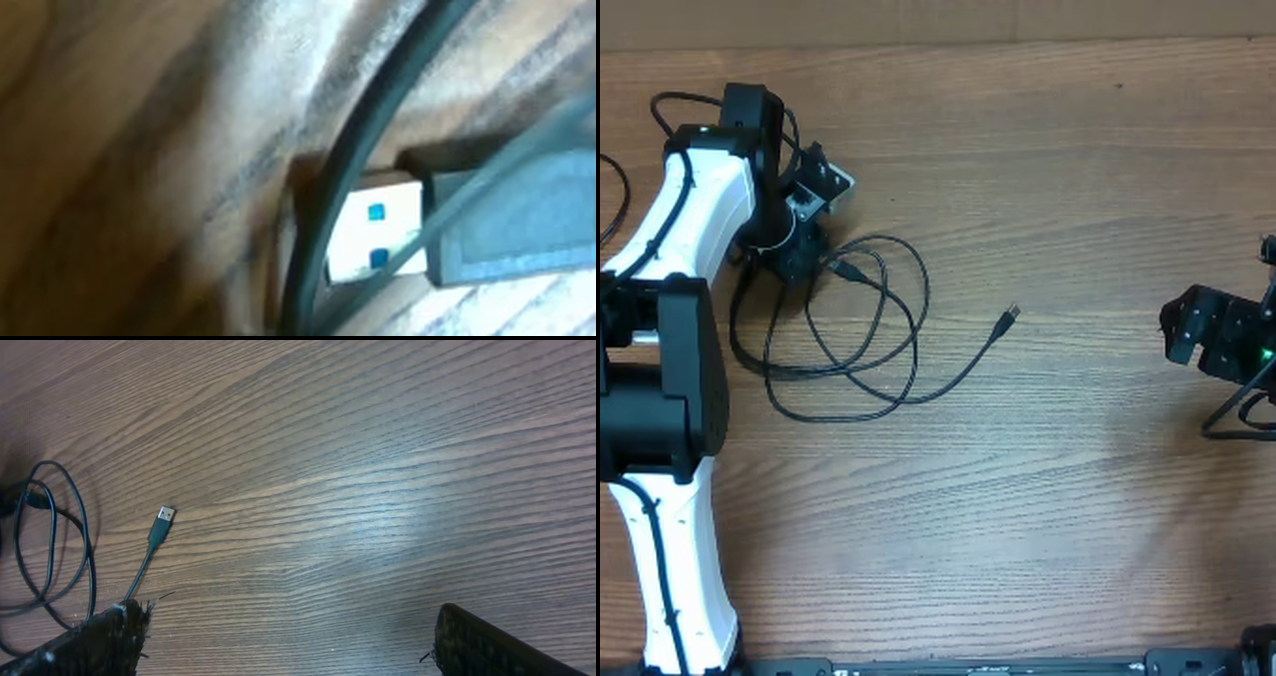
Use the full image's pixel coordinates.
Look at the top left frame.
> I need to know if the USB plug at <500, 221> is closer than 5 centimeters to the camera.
Nope
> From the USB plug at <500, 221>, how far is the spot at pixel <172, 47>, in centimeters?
4.5 centimeters
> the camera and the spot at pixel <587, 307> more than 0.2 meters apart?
Nope
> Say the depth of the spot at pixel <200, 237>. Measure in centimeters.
9.7 centimeters
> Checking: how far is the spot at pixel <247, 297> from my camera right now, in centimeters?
10.1 centimeters
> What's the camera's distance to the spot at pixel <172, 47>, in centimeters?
8.8 centimeters
